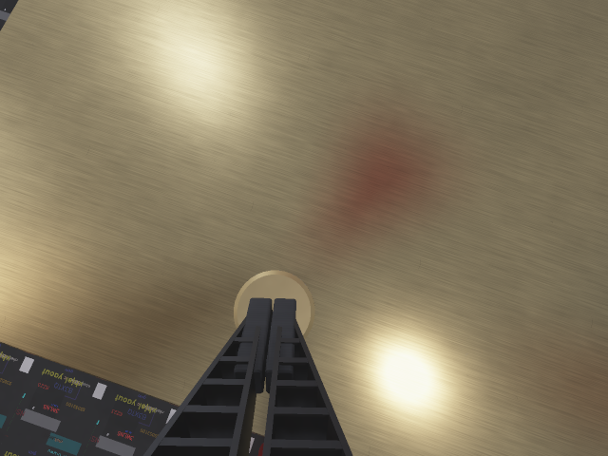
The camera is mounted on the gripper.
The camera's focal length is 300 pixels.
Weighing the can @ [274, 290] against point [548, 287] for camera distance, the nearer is the can @ [274, 290].
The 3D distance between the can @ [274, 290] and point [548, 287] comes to 14.5 inches.
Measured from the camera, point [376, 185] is 16.1 inches away.
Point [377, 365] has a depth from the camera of 14.6 inches.
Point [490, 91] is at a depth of 17.2 inches.
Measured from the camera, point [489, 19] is 18.0 inches away.
